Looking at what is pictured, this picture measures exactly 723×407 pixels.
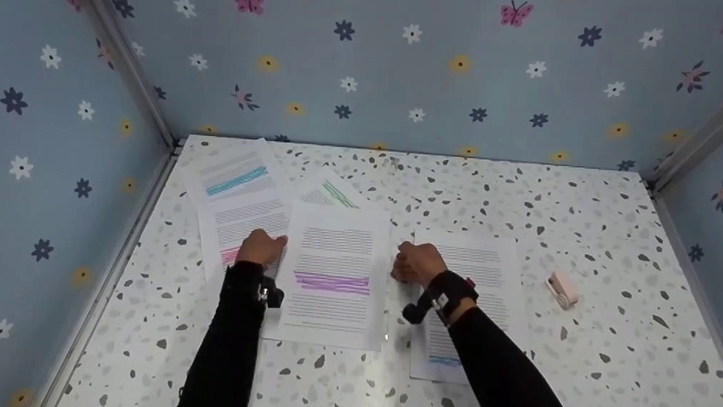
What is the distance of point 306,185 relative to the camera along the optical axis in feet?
2.81

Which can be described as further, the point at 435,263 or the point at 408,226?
the point at 408,226

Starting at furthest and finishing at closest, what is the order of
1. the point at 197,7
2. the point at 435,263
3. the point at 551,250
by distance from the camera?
the point at 551,250 → the point at 197,7 → the point at 435,263

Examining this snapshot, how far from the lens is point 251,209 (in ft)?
2.66

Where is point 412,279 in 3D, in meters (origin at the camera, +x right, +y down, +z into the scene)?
(0.098, 0.146, 0.715)

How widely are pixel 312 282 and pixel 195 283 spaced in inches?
8.61

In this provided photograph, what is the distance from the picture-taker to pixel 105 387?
1.954 feet

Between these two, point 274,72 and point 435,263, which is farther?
point 274,72

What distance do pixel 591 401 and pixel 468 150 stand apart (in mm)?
556

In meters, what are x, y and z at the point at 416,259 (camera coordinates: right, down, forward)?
(0.091, 0.093, 0.620)

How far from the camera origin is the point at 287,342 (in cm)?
64.4

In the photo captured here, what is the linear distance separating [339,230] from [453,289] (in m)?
0.29

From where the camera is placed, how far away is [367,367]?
2.052 feet

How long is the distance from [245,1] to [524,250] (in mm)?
712

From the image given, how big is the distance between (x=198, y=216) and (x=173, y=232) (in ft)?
0.19

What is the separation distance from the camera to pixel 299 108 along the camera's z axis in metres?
0.86

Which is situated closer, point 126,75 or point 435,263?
point 435,263

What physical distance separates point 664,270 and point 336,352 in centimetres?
67.8

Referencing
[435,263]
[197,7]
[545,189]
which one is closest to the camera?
[435,263]

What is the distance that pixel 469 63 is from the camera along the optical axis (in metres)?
0.74

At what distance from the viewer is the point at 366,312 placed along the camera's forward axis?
0.68m

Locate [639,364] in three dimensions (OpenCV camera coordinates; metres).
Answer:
(0.483, 0.281, 0.643)

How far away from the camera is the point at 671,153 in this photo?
86.2 centimetres
